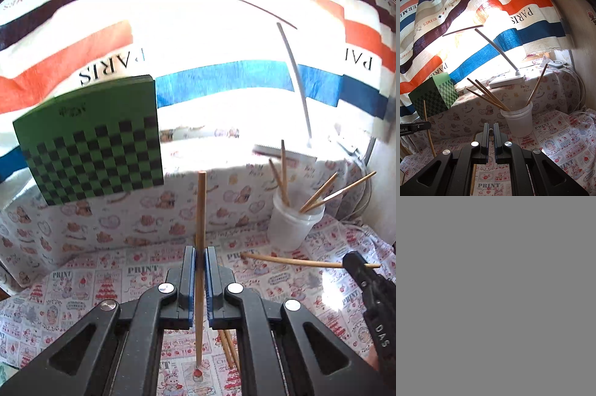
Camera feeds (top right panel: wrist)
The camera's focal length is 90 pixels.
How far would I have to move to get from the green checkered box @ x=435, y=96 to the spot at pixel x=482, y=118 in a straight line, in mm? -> 190
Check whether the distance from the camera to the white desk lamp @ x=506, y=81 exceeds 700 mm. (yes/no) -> no
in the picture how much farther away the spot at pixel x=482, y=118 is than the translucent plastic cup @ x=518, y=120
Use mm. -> 97
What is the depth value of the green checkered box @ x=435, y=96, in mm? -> 270
